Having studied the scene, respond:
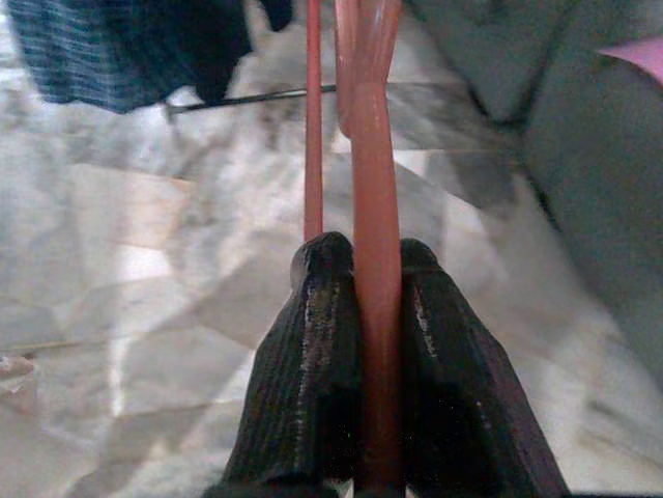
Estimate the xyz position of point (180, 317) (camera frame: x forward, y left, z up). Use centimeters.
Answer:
(83.2, 30.7, -14.5)

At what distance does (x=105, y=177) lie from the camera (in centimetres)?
102.5

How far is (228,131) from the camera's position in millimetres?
1136

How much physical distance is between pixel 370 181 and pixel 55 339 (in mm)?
929

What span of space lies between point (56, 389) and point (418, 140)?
3.230 feet

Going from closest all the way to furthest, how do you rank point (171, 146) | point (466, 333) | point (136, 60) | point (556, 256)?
1. point (466, 333)
2. point (136, 60)
3. point (556, 256)
4. point (171, 146)

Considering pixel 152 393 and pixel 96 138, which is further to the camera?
pixel 96 138

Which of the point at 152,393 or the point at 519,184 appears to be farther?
the point at 519,184

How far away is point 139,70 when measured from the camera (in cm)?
56.9

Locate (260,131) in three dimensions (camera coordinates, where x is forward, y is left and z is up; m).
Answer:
(1.136, 0.202, 0.308)

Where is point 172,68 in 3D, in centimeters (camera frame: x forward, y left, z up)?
(61.1, 23.9, 25.8)

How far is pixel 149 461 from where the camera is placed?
27.33 inches

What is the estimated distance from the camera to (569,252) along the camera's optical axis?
92.7cm

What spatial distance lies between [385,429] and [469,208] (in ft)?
3.25

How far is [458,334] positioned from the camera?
0.203 feet

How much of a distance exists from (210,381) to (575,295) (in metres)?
0.75

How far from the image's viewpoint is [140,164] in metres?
1.06

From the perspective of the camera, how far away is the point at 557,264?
0.91 m

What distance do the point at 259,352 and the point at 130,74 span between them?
61.2 cm

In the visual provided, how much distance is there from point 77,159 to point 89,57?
64.5 centimetres

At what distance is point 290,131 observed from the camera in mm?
1139

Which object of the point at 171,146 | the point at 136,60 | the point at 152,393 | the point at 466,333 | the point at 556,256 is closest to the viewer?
the point at 466,333

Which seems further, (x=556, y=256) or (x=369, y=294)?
(x=556, y=256)
